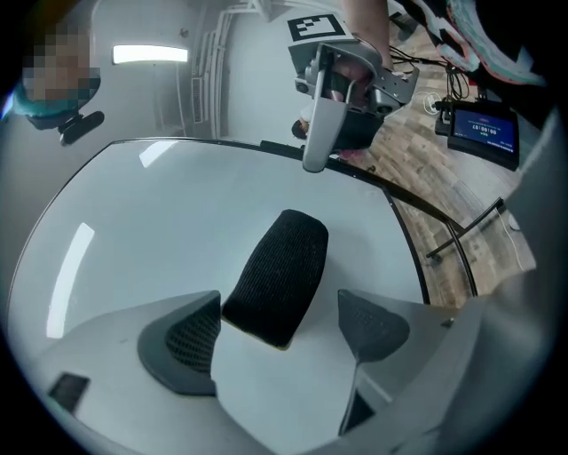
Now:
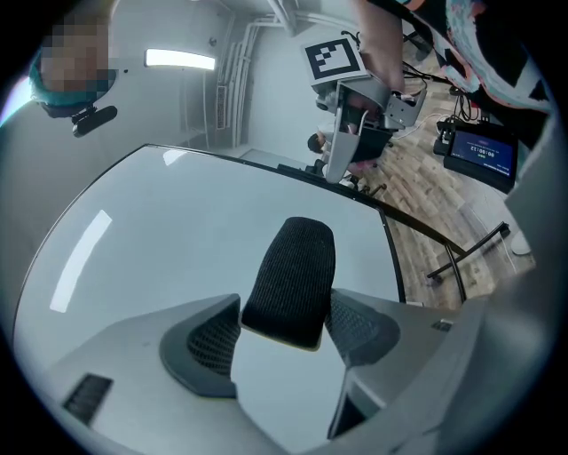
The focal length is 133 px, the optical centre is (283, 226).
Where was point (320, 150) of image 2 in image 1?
[305, 136]
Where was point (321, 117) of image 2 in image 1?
[303, 103]
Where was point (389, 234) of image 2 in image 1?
[398, 214]
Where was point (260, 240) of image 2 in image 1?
[252, 236]
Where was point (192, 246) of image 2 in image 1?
[161, 256]
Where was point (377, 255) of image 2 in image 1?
[391, 239]
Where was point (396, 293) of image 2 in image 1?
[416, 280]
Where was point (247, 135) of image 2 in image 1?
[226, 127]
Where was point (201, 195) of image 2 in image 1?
[171, 188]
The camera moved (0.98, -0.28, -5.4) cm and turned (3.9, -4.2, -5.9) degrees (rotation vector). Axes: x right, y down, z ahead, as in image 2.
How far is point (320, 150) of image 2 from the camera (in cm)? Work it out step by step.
Same point in image 1: (305, 136)
Lens distortion: too large to triangulate
Depth ≈ 176.0 cm
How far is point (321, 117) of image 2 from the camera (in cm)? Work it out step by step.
Same point in image 1: (303, 103)
Lens distortion: too large to triangulate
Depth ≈ 216.3 cm
